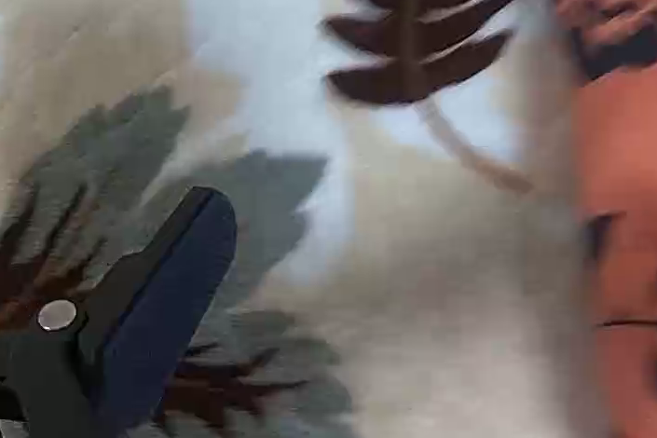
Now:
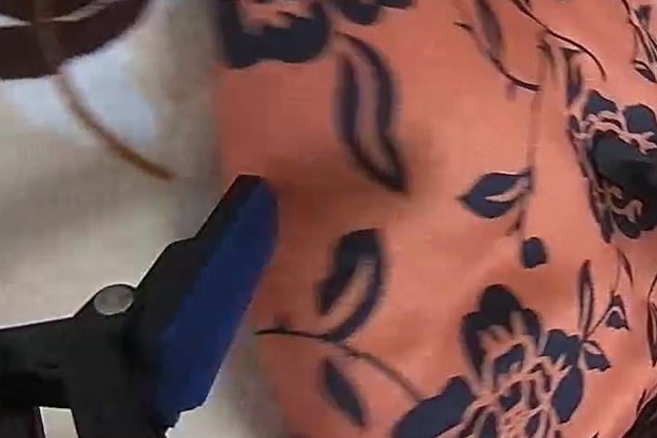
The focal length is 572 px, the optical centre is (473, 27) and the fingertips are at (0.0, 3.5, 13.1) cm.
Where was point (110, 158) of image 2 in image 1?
[471, 173]
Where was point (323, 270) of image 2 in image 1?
out of view
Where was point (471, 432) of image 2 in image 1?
out of view
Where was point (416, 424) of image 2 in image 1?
out of view
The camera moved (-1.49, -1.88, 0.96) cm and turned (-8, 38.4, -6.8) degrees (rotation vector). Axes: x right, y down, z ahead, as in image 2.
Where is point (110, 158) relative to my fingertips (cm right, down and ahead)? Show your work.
Same point in image 1: (471, 173)
Lens distortion: too large to triangulate
Depth ≈ 12.1 cm
Right of the camera ≈ -9.2 cm
Down from the camera ≈ 3.3 cm
Offset = (right, down, depth) − fingertips = (-9.2, 3.3, 12.1) − (0.0, 3.5, 13.1) = (-9.2, -0.2, -1.0) cm
Between the fingers? no
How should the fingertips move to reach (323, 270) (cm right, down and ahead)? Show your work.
Same point in image 1: out of view, so can't triangulate
Depth ≈ 12.0 cm
Right of the camera ≈ -3.4 cm
Down from the camera ≈ 5.6 cm
Offset = (right, down, depth) − fingertips = (-3.4, 5.6, 12.0) − (0.0, 3.5, 13.1) = (-3.4, 2.1, -1.1) cm
Between the fingers? maybe
